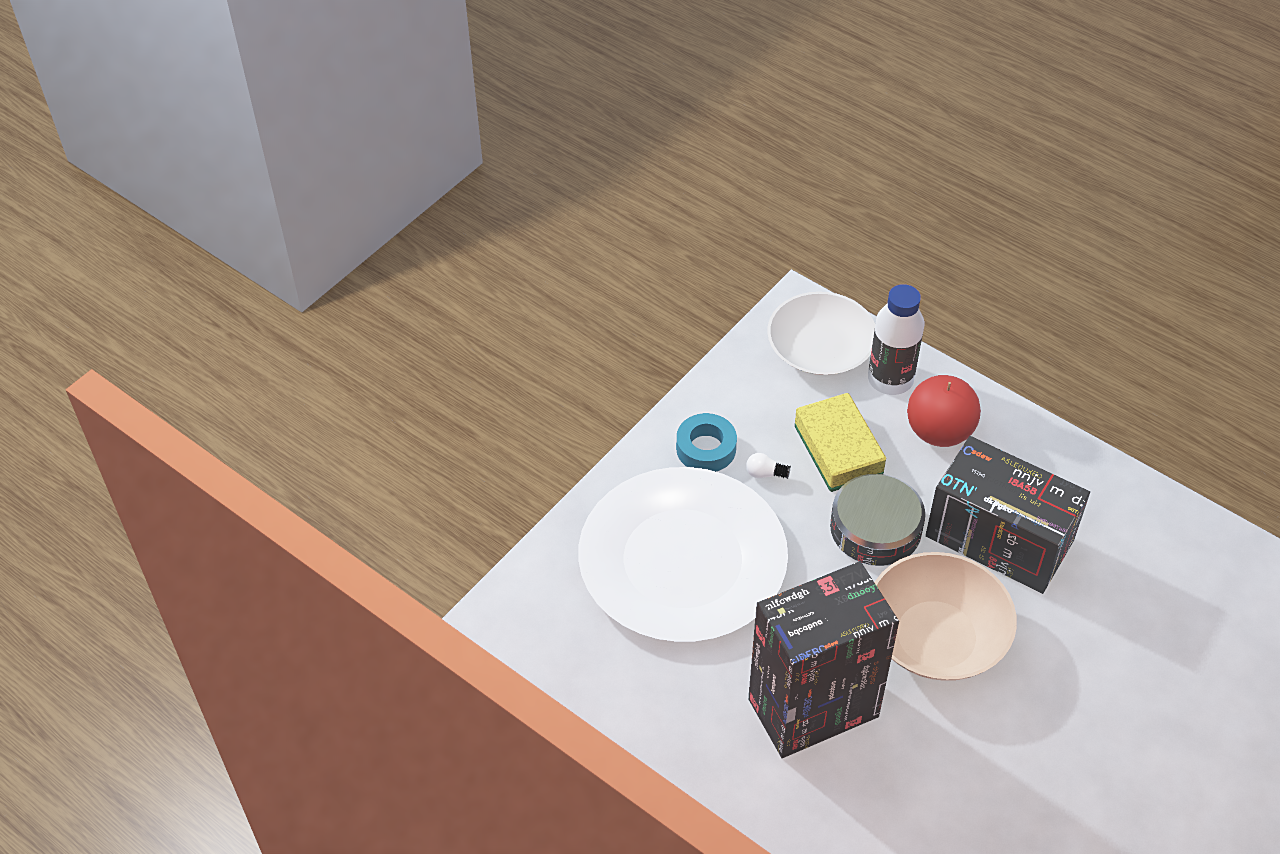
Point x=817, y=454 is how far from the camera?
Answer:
Approximately 1.65 meters.
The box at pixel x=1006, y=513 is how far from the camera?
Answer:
Approximately 1.53 meters.
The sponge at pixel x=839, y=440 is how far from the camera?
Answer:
Approximately 1.65 meters.
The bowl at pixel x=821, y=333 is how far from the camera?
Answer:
Approximately 1.76 meters.
